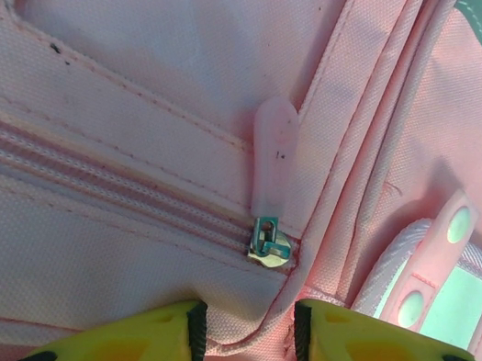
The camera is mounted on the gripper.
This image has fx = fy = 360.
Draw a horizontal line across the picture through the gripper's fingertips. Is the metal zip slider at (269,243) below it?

no

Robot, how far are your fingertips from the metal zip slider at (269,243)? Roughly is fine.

approximately 2 centimeters

